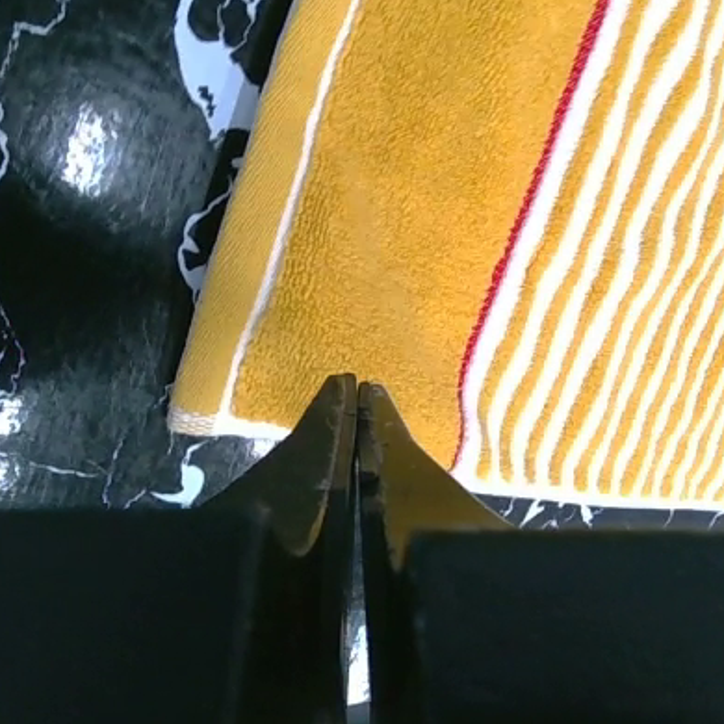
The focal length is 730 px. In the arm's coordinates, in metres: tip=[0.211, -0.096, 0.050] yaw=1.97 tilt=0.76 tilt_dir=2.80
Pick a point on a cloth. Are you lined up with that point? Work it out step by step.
Cloth: at (607, 190)
Where the gripper would land if lowered straight down: (273, 339)
Error right in the picture ≈ 0.120 m
Error up in the picture ≈ 0.027 m
Picture right, in the arm's axes = (cos(yaw), sin(yaw)) = (cos(1.97), sin(1.97)) = (-0.389, 0.921)
Picture up, in the arm's axes = (-sin(yaw), cos(yaw)) = (-0.921, -0.389)
Move = error right · picture right + error up · picture up = 0.120 · (-0.389, 0.921) + 0.027 · (-0.921, -0.389) = (-0.072, 0.100) m
Target = tip + move = (0.211, -0.096) + (-0.072, 0.100) = (0.139, 0.004) m
Distance to move = √((-0.072)² + 0.100²) = 0.123 m
Lined up (within 0.02 m)? 0.123 ≥ 0.02, so no
